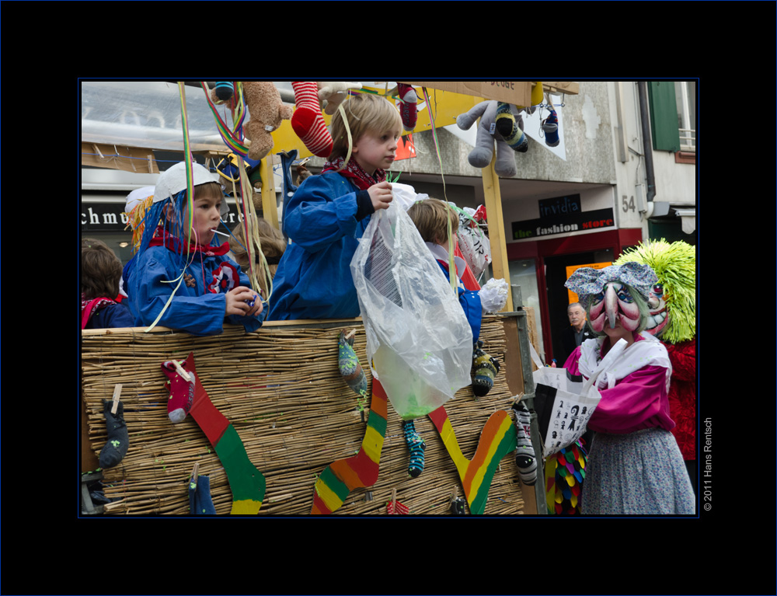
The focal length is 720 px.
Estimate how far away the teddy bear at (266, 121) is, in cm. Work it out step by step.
Endpoints: (257, 81), (261, 158)
True size ≈ 27.6 cm
Size in pixels = √((261 − 257)² + (158 − 81)²) = 77 px
Distance = focal length × true size ÷ size in pixels = 720 × 27.6 ÷ 77 = 258.1 cm
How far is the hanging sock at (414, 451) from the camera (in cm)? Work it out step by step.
Endpoints: (411, 419), (418, 476)
True size ≈ 19.6 cm
Size in pixels = √((418 − 411)² + (476 − 419)²) = 57 px
Distance = focal length × true size ÷ size in pixels = 720 × 19.6 ÷ 57 = 247.6 cm
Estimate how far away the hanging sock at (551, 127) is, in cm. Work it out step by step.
Endpoints: (548, 107), (551, 147)
True size ≈ 27.0 cm
Size in pixels = √((551 − 548)² + (147 − 107)²) = 40 px
Distance = focal length × true size ÷ size in pixels = 720 × 27.0 ÷ 40 = 486.0 cm
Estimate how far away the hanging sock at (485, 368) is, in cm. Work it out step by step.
Endpoints: (481, 340), (477, 396)
True size ≈ 21.3 cm
Size in pixels = √((481 − 477)² + (396 − 340)²) = 56 px
Distance = focal length × true size ÷ size in pixels = 720 × 21.3 ÷ 56 = 273.9 cm
